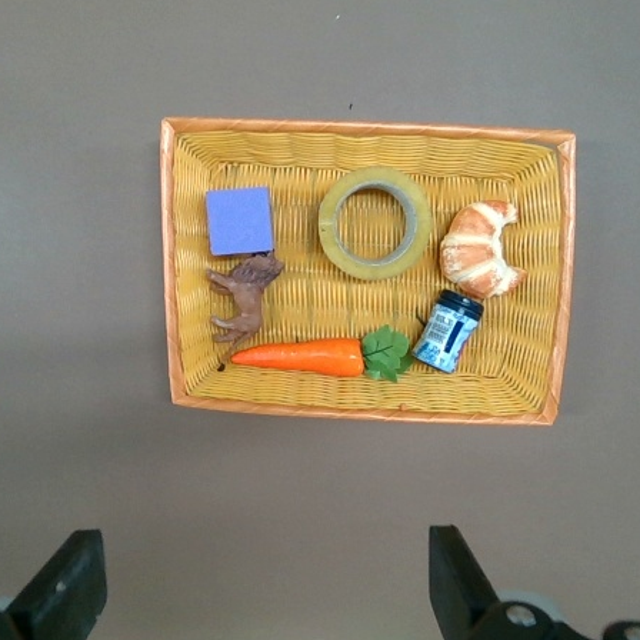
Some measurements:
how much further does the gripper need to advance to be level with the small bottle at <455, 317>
Estimated 0.401 meters.
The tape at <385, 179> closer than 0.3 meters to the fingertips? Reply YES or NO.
NO
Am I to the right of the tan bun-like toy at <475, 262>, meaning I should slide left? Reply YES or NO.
NO
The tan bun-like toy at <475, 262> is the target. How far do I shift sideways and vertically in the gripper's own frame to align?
Move the gripper 0.183 meters to the right and 0.087 meters up.
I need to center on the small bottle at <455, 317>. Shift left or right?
I'm going with right.
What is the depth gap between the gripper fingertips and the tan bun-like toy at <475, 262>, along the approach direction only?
I'd say 0.394 meters.
